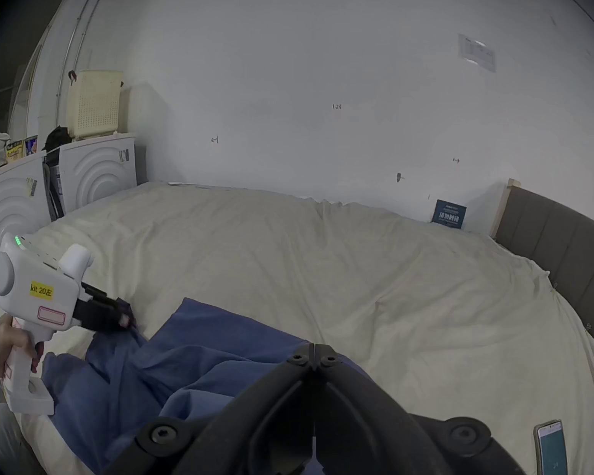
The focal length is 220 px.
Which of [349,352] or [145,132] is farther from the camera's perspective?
[145,132]

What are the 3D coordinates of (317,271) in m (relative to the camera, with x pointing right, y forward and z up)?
(0.041, 0.434, -0.070)

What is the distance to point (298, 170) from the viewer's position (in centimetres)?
105.1

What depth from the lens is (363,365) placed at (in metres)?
0.243

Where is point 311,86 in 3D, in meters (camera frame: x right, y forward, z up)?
(0.056, 0.880, 0.724)

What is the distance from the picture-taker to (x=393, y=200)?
0.981 m

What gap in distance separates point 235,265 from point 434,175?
96.9 cm

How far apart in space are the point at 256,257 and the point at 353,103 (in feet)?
2.782

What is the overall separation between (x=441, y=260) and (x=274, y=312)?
0.488 metres

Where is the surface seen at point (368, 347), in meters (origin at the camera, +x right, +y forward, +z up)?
(0.099, 0.269, -0.154)

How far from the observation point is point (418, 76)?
726 millimetres

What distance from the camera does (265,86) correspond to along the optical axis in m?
0.929

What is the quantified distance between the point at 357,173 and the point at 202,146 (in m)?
0.879

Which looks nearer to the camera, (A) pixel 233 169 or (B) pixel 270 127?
(B) pixel 270 127

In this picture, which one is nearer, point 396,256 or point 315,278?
point 315,278

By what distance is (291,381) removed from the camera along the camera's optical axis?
0.240 feet

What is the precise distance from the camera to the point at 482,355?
8.93 inches

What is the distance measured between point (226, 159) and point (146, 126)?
75.6 cm

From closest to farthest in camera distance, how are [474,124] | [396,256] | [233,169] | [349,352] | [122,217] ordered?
[349,352] → [396,256] → [122,217] → [474,124] → [233,169]

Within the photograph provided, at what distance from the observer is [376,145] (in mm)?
913

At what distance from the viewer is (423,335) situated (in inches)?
11.08

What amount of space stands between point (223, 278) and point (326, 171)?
2.601ft

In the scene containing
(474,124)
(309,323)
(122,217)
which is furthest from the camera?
(474,124)
